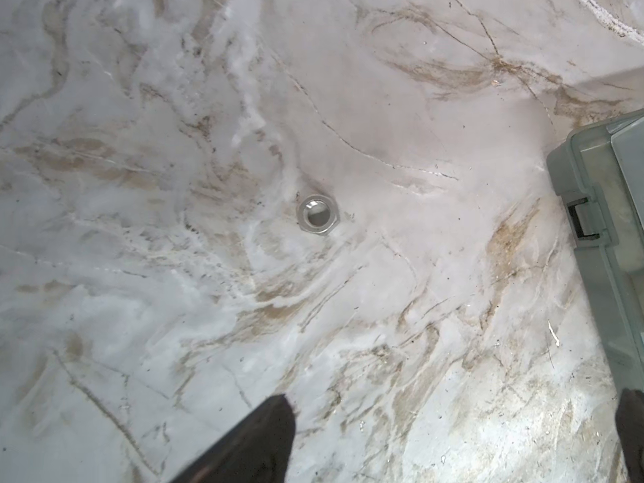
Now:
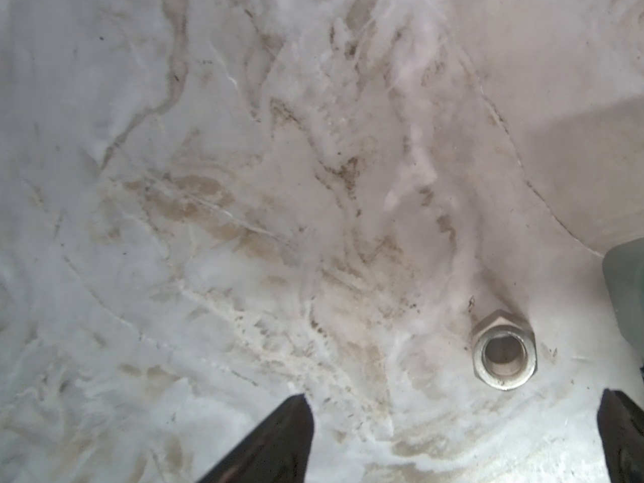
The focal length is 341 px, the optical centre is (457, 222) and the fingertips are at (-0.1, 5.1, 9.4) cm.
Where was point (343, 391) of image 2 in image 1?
[215, 267]
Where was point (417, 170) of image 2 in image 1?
[252, 120]
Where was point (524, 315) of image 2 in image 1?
[331, 196]
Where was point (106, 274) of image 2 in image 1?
out of view
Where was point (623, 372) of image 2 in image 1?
[393, 219]
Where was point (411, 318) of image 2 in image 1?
[259, 211]
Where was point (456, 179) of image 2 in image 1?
[278, 123]
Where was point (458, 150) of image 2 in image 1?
[277, 107]
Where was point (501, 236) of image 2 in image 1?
[311, 153]
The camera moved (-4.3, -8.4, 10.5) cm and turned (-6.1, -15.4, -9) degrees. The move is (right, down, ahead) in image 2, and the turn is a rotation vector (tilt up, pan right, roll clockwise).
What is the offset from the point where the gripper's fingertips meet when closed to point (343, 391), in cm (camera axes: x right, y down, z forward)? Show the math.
Match in image 1: (215, 267)
Lens distortion: small
Corrected for the turn = (215, 267) rotated by (6.1, 15.4, 9) degrees = (333, 200)
Parallax in y = 200 - 391 = -191 px
Pixels from centre = 200 - 222 = -22 px
Depth = (focal length · move down - pixels from centre · move ahead) / parallax = (341 · (-8.4) - (-22) · 10.5) / (-191) = (-2864.4 - (-231)) / (-191) = -2633.4 / (-191) = 13.8 cm
Right of the camera ≈ -4.6 cm
Down from the camera ≈ 6.4 cm
From the fingertips = (right, down, depth) - fingertips = (-4.6, 6.4, 13.8) - (-0.1, 5.1, 9.4) = (-4.5, 1.3, 4.4) cm
Would the fingertips close on that exact spot? no
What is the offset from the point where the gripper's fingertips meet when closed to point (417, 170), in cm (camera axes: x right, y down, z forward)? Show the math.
Match in image 1: (252, 120)
Lens distortion: small, but non-square pixels can throw off triangulation
Depth by eye ≈ 13.8 cm
Right of the camera = (x - centre x) · depth / focal length = (417 - 457) · 13.8 / 341 = -1.6 cm
Down from the camera = (y - centre y) · depth / focal length = (170 - 222) · 13.8 / 341 = -2.1 cm
From the fingertips = (right, down, depth) - fingertips = (-1.6, -2.1, 13.8) - (-0.1, 5.1, 9.4) = (-1.5, -7.2, 4.4) cm
Would the fingertips close on that exact spot? no
